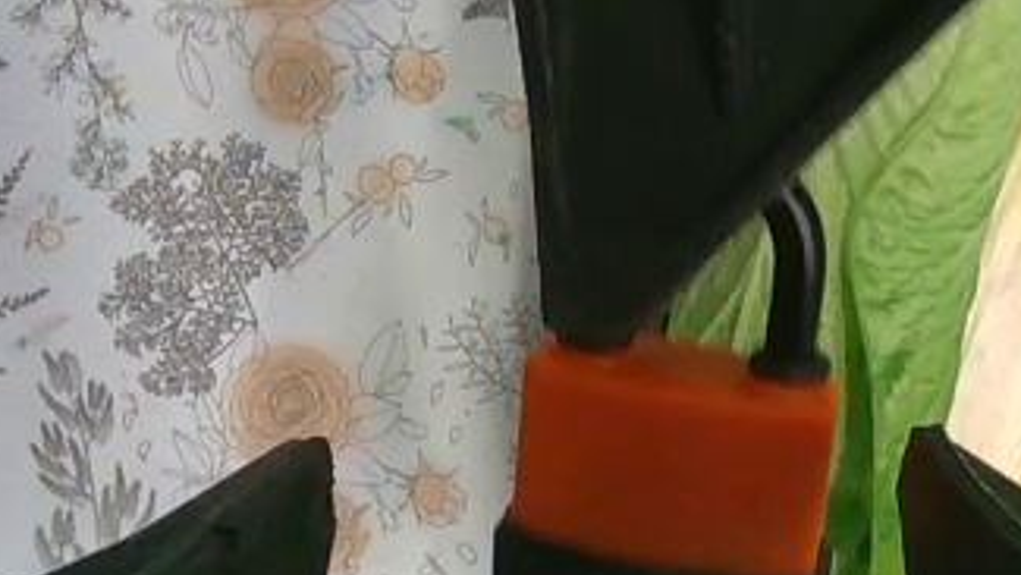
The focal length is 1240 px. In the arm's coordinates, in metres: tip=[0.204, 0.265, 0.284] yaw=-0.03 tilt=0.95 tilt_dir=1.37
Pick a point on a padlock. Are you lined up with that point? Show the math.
Padlock: pixel (670, 482)
Spot straight below the gripper: (600, 459)
Error right in the picture ≈ 0.009 m
Error up in the picture ≈ -0.003 m
Picture right, in the arm's axes = (cos(yaw), sin(yaw)) = (cos(-0.03), sin(-0.03)) = (1.000, -0.030)
Picture up, in the arm's axes = (-sin(yaw), cos(yaw)) = (0.030, 1.000)
Move = error right × picture right + error up × picture up = 0.009 × (1.000, -0.030) + (-0.003) × (0.030, 1.000) = (0.009, -0.003) m
Goal = tip + move = (0.204, 0.265) + (0.009, -0.003) = (0.213, 0.262) m
Length of the move = √(0.009² + (-0.003)²) = 0.009 m
Lined up (within 0.02 m)? 0.009 < 0.02, so yes
